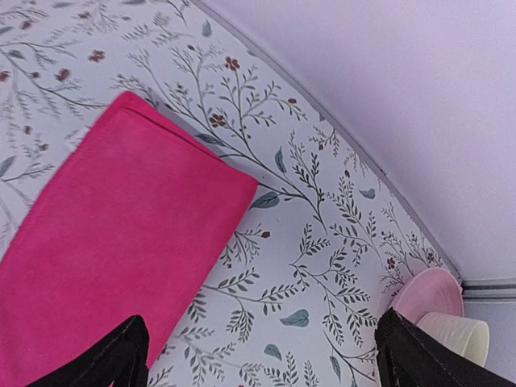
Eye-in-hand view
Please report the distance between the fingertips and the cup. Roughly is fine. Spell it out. twenty-nine centimetres
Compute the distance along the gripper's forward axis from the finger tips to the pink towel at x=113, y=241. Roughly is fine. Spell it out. ten centimetres
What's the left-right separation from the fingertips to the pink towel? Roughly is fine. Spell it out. left: eleven centimetres
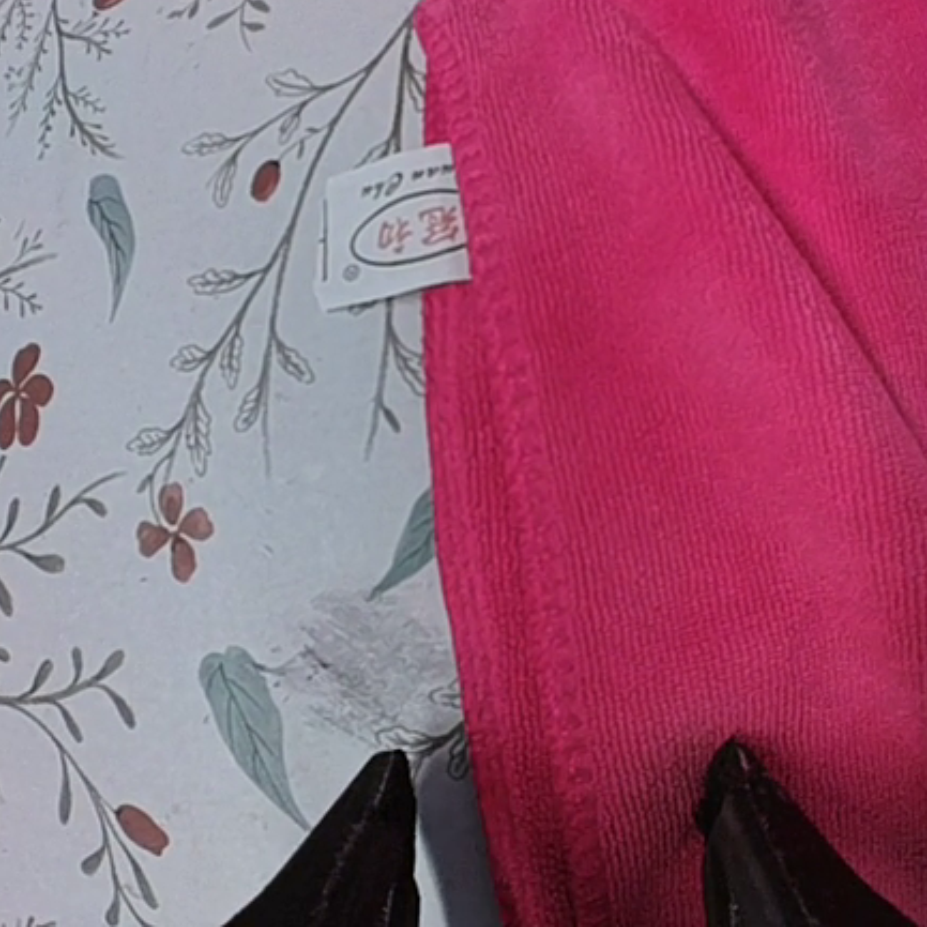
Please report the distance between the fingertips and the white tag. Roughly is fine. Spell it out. nine centimetres
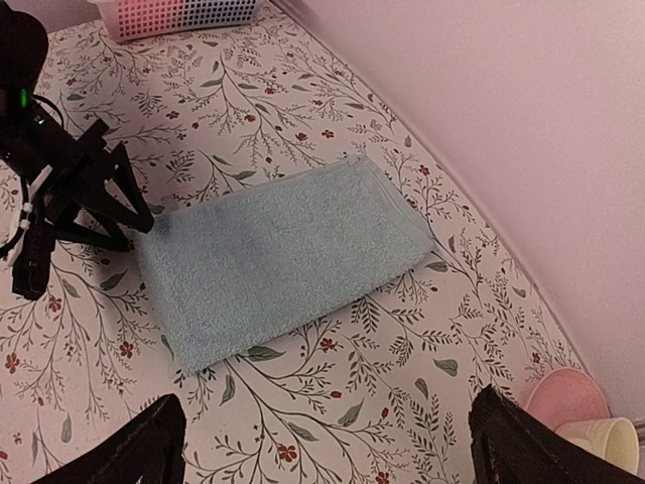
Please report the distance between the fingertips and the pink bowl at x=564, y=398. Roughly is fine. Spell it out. forty-one centimetres
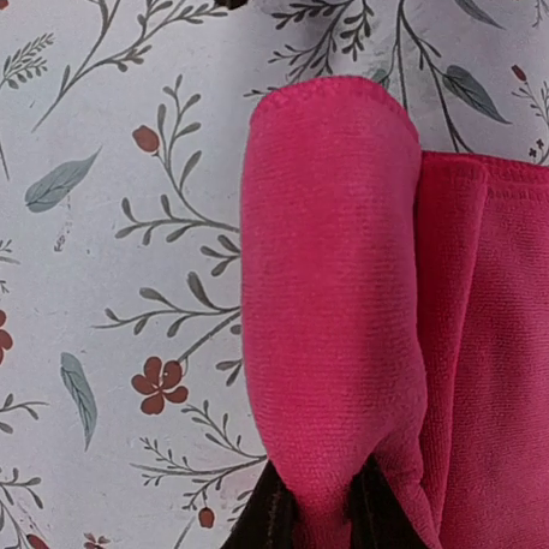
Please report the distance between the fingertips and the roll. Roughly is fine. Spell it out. five centimetres
